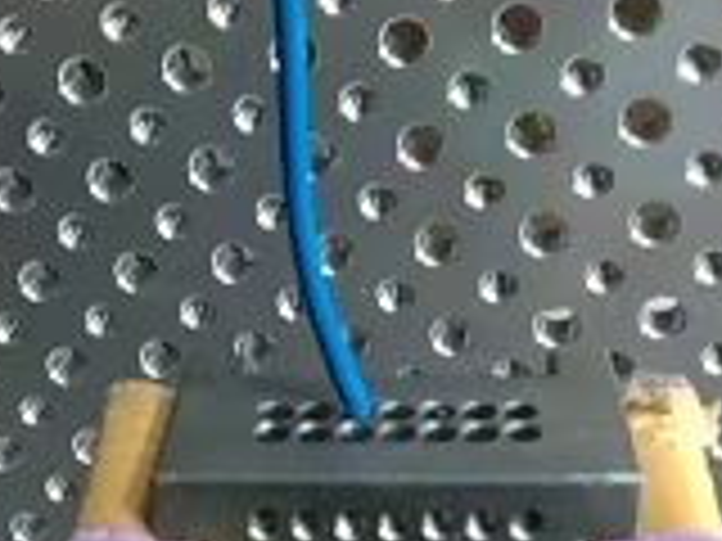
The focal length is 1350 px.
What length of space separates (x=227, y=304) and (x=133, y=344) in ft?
0.075

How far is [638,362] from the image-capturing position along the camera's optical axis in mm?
266

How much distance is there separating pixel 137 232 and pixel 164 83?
0.032m

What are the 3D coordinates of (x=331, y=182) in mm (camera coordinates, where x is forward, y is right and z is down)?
(254, -5, -17)

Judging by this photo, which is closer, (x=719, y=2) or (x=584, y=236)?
(x=719, y=2)

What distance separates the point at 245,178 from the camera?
256 mm

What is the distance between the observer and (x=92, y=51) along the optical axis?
248 millimetres

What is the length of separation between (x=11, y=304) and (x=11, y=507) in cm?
5.1

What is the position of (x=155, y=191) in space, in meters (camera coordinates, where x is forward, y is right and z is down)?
(0.260, -0.039, -0.015)

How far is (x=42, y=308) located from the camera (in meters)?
0.275

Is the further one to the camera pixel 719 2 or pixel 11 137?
pixel 11 137

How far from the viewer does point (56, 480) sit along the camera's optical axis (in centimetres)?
29.9

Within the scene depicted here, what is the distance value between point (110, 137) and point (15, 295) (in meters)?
0.042

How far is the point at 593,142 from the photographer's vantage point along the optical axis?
244mm

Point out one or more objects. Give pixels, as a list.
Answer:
- connector (394, 480)

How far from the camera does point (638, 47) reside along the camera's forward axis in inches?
9.24

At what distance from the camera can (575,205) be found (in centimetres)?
25.0
